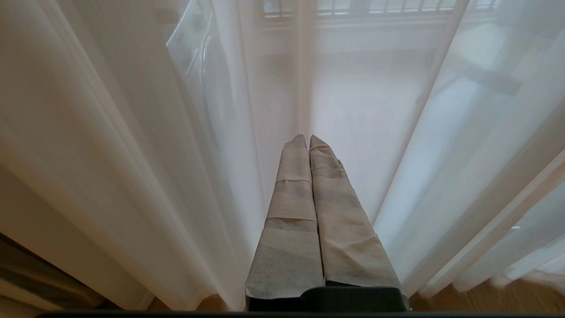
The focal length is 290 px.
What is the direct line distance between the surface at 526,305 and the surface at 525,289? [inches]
Approximately 2.6 inches.
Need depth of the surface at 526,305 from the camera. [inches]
Approximately 41.7 inches.
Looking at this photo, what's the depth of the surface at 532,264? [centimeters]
Approximately 98.5 centimeters.
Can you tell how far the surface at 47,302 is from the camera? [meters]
Approximately 0.887 meters.
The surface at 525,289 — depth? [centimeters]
Approximately 109.8 centimeters.
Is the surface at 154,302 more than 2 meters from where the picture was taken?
No.
